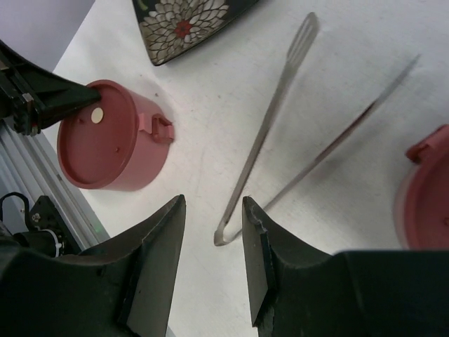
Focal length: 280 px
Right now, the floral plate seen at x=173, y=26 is 342 mm from the gripper tips.
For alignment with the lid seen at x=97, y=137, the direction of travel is left.
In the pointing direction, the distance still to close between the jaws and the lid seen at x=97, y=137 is 184 mm.
